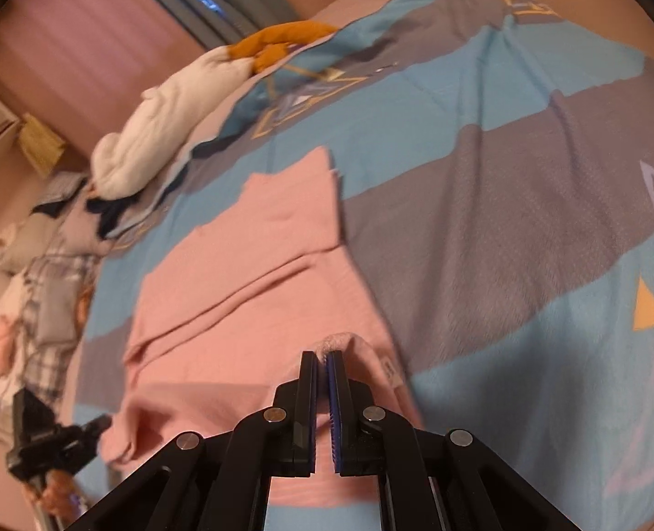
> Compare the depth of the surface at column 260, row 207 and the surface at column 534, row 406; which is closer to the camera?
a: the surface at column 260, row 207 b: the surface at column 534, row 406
b: the surface at column 534, row 406
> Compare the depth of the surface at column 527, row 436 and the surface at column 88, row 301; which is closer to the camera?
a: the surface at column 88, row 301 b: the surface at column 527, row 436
b: the surface at column 527, row 436
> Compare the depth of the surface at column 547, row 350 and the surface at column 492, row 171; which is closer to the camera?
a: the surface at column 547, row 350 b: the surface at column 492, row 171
a: the surface at column 547, row 350
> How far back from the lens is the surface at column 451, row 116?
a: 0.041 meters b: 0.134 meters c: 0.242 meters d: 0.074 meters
c: 0.242 meters
